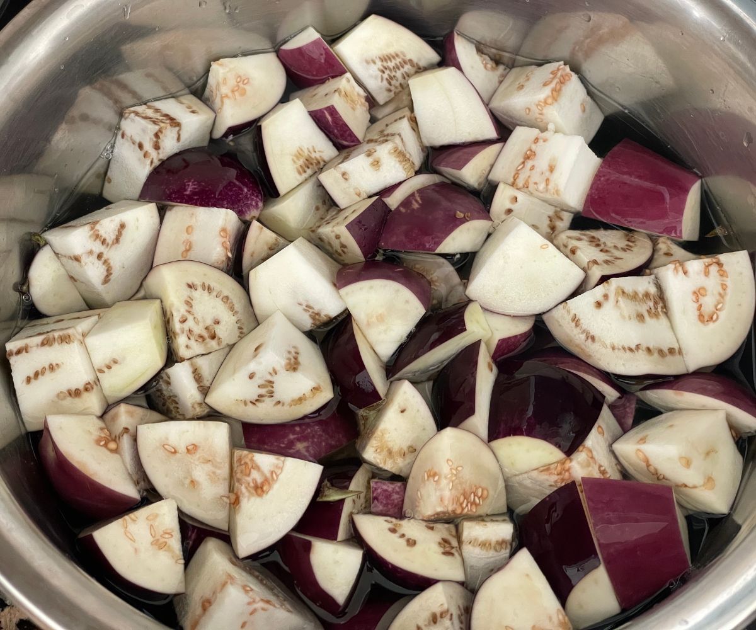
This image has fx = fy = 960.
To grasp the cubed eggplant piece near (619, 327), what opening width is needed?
3 cm
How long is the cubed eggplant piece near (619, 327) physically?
4 cm
